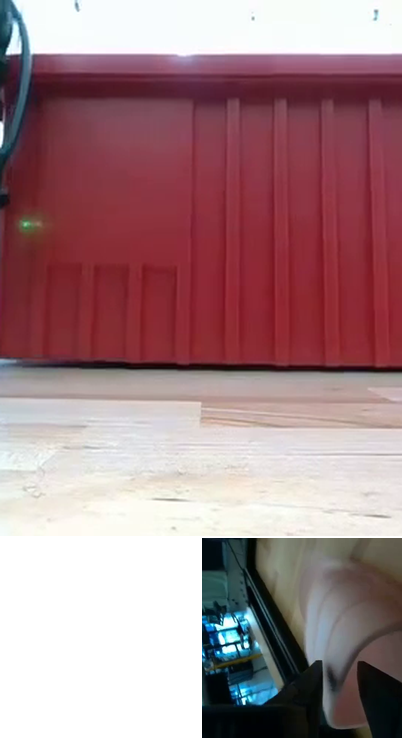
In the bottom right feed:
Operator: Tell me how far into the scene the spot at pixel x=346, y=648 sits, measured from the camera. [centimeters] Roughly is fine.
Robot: 10 centimeters.
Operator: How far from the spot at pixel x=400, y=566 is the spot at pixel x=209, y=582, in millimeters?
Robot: 5363 millimeters.
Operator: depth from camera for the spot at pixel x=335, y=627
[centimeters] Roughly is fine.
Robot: 11 centimeters.
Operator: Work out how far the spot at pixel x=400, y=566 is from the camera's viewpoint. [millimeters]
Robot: 122 millimeters.
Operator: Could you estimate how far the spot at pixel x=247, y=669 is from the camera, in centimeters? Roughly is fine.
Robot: 470 centimeters.
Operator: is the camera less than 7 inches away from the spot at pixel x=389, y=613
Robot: Yes.
